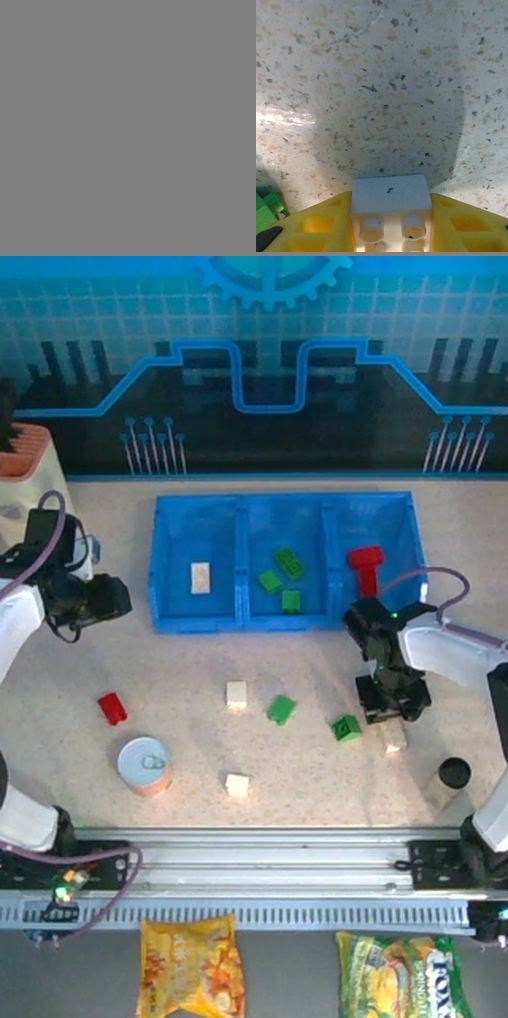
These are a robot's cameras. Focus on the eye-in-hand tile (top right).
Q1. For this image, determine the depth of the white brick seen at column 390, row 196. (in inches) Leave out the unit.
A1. 3.3

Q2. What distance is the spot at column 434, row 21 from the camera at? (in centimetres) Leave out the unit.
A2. 6.4

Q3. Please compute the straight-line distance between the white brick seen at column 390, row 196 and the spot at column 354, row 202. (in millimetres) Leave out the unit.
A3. 14

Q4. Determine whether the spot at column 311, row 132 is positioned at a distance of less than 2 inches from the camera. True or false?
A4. False.

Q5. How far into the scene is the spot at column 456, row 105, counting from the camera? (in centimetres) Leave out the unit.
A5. 7.8

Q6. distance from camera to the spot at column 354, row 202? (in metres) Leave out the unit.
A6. 0.080

